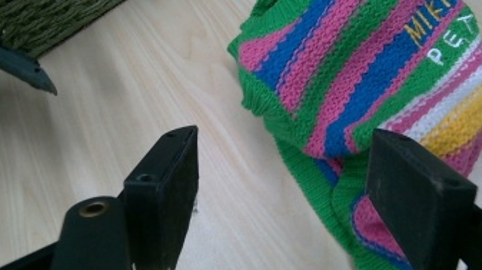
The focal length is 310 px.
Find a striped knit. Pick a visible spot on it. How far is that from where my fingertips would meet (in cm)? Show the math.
Where the fingertips would meet: pixel (277, 143), depth ≈ 11.2 cm
Striped knit: pixel (356, 50), depth ≈ 16.2 cm
Forward = object depth - fingertip depth = 16.2 - 11.2 = 5.0 cm
Right of the fingertips ≈ 4.5 cm
Down from the fingertips ≈ -4.6 cm
Straight-line distance = sqrt(forward^2 + right^2 + down^2) = sqrt(5.0^2 + 4.5^2 + (-4.6)^2) = 8.1 cm
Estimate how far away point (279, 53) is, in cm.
16.1
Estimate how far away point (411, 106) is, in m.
0.146
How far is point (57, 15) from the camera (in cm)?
27.9
